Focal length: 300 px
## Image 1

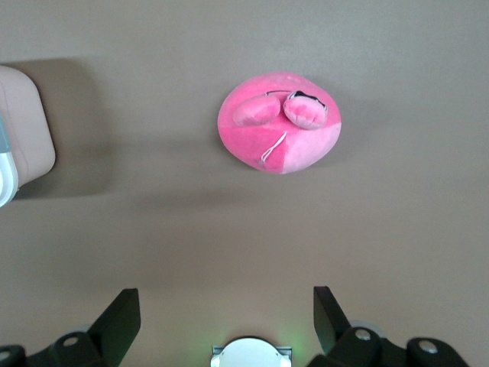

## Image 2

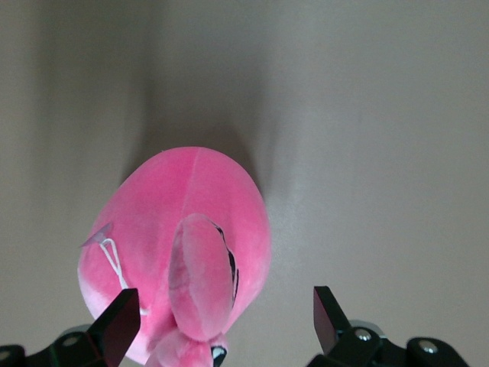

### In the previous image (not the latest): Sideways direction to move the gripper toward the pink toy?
right

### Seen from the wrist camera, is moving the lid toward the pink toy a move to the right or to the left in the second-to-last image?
right

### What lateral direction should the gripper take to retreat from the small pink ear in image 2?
right

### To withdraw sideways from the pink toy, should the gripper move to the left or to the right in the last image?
right

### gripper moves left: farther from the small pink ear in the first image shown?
yes

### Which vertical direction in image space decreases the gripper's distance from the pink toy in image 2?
up

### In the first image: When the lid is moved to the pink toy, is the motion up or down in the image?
up

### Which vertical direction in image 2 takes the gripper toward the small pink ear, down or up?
up

